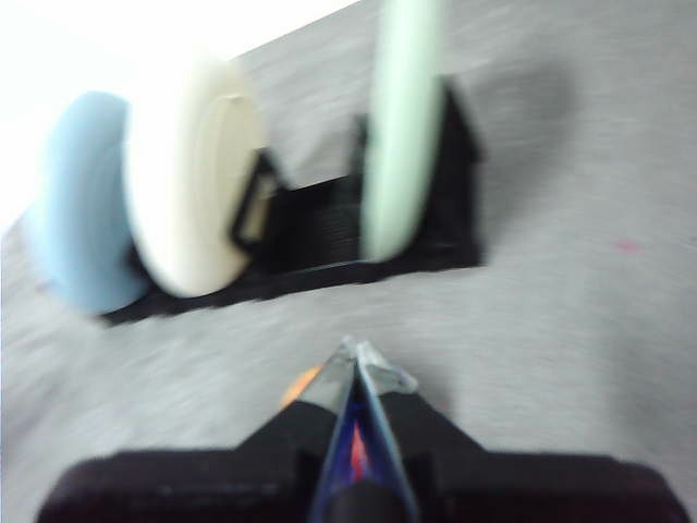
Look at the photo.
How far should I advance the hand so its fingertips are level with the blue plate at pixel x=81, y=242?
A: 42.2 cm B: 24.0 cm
B

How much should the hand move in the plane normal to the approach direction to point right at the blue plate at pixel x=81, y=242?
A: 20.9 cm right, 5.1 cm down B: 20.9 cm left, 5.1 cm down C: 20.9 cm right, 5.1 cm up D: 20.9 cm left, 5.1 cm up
B

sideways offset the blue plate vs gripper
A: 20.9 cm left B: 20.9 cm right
A

